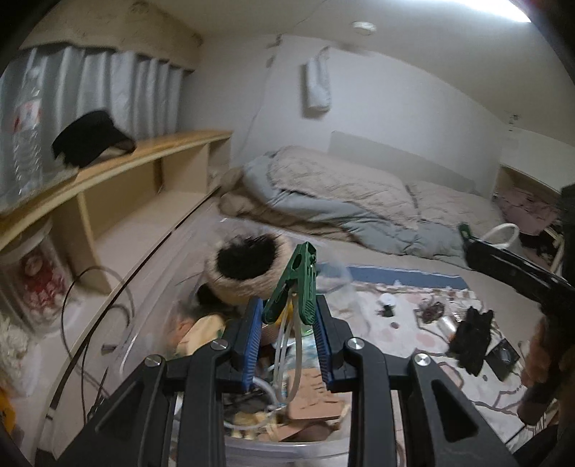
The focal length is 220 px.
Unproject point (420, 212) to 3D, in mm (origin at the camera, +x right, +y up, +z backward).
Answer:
(629, 106, -917)

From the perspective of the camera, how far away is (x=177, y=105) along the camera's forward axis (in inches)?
37.73

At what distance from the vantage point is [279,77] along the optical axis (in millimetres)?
1008

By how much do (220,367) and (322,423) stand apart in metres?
0.215

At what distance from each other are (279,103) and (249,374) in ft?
4.185

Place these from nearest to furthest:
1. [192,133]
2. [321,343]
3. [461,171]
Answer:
[321,343]
[192,133]
[461,171]

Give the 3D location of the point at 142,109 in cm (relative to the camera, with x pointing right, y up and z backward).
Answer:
(-62.9, 56.0, -70.6)

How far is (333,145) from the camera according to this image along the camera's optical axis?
3.868ft

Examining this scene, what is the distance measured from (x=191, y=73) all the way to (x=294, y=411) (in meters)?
1.519

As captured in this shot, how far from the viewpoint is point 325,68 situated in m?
0.903

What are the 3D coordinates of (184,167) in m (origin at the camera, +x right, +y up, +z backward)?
(-0.478, 0.313, -0.922)

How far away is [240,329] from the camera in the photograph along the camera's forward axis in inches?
3.47

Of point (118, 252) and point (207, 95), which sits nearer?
point (118, 252)

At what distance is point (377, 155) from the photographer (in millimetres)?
1183

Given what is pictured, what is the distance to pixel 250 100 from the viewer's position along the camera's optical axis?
1.075 m

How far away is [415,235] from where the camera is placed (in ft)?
2.801

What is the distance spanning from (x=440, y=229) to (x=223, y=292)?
1000 millimetres

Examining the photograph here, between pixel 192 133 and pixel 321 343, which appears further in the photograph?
pixel 192 133

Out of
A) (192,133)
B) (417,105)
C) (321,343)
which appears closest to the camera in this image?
(321,343)

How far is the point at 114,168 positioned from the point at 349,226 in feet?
2.659

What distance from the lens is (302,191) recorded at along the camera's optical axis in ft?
2.823

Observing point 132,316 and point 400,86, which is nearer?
point 132,316

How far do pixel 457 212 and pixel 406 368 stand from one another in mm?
1203
